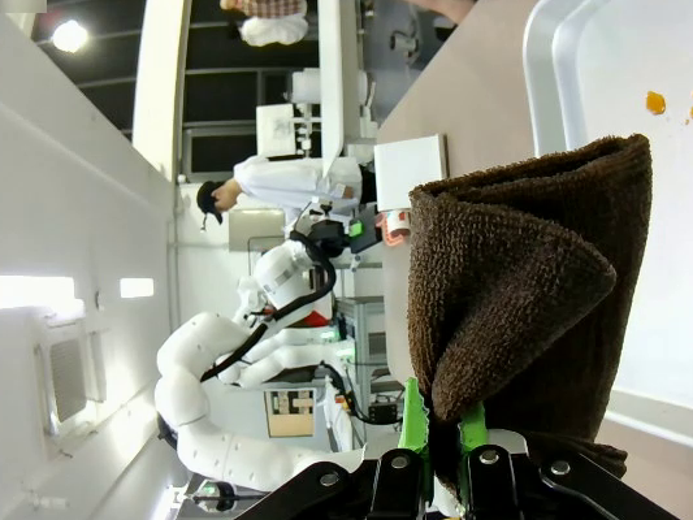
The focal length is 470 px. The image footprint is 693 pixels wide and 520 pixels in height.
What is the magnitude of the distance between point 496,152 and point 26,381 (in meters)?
2.582

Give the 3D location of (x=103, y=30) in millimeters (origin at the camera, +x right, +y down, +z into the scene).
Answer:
(-2924, -2774, 4745)

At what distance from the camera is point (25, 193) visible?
2.238m

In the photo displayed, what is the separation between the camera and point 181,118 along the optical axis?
5136 millimetres

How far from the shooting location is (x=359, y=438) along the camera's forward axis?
238.8 centimetres

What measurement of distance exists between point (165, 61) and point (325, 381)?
4.140 meters

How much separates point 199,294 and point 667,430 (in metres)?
5.275

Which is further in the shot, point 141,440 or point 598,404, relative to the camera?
point 141,440

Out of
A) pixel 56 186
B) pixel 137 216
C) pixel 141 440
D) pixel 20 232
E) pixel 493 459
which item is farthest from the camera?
pixel 137 216

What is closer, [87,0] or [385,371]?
[385,371]

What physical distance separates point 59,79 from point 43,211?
0.901m

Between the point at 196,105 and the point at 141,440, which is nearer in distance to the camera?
the point at 141,440

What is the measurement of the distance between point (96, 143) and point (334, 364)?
2.557 m

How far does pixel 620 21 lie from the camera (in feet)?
0.951

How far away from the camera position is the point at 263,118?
4895mm

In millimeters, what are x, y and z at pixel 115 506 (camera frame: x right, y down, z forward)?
(-1744, 1840, 2941)

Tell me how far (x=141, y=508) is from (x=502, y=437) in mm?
4350

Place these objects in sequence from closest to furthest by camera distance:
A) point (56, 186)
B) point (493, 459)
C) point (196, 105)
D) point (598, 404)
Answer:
point (493, 459) → point (598, 404) → point (56, 186) → point (196, 105)

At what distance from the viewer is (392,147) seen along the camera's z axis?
717 millimetres

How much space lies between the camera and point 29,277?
7.403ft

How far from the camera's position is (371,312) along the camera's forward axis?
8.201 feet

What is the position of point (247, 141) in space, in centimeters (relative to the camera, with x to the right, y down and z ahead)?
(-112.9, -136.2, 524.2)

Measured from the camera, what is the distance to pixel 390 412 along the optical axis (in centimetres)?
239.9
